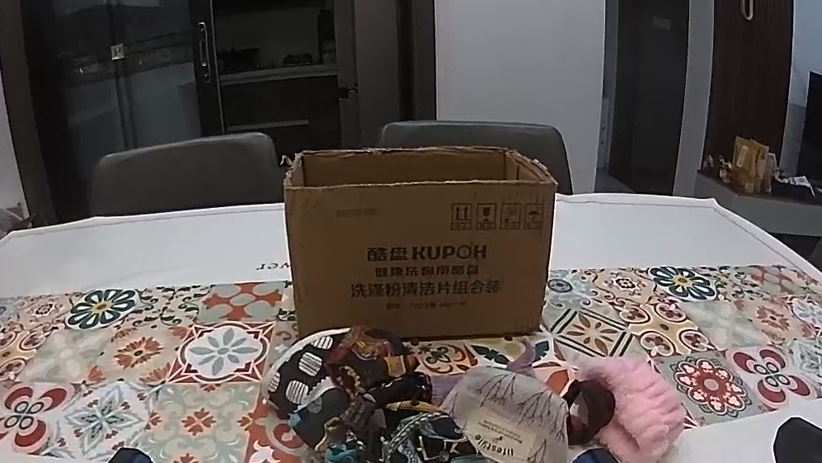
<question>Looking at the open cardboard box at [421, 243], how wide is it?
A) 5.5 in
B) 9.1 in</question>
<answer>B</answer>
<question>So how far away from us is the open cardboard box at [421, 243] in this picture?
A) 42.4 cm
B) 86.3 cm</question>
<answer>A</answer>
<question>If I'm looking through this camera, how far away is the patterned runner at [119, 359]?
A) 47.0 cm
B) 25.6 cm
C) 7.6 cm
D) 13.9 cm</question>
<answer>A</answer>
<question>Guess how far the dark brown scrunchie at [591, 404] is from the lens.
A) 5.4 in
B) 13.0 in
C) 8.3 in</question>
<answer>B</answer>
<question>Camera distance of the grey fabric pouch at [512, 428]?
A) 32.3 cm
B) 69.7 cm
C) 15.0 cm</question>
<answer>A</answer>
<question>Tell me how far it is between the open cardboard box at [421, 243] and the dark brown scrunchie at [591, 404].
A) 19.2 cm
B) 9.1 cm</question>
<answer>A</answer>
